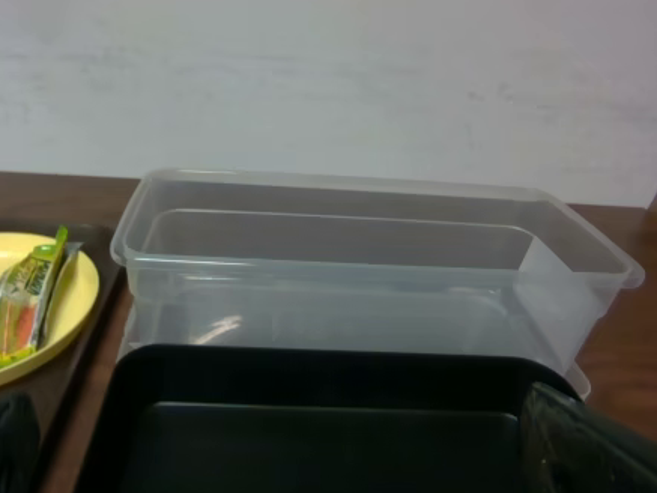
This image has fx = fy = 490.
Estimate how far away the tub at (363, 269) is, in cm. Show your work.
True size ≈ 29.4 cm
Edge pixels: (112, 255), (617, 295)
Size in pixels = √((617 − 112)² + (295 − 255)²) = 507 px
Depth = focal length × true size ÷ size in pixels = 490 × 29.4 ÷ 507 = 28.4 cm
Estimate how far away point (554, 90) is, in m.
0.53
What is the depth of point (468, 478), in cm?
27.2
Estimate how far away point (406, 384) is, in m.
0.29
